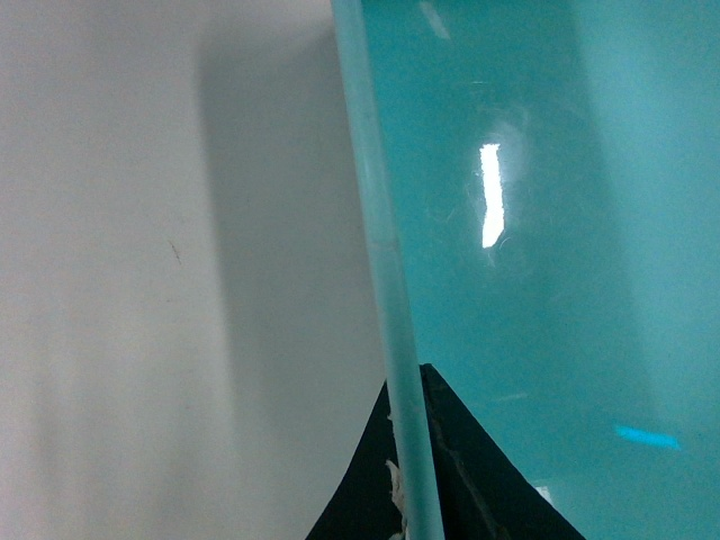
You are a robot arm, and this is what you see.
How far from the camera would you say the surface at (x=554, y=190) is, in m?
Somewhere near 0.163 meters.
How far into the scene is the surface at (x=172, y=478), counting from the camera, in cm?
16.2 centimeters from the camera.
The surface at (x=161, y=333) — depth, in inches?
Maybe 6.4 inches.
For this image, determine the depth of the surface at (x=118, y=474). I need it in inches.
Close to 6.3 inches.
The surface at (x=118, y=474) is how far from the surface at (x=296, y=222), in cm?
That's roughly 10.9 centimeters.
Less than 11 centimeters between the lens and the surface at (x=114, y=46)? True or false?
False
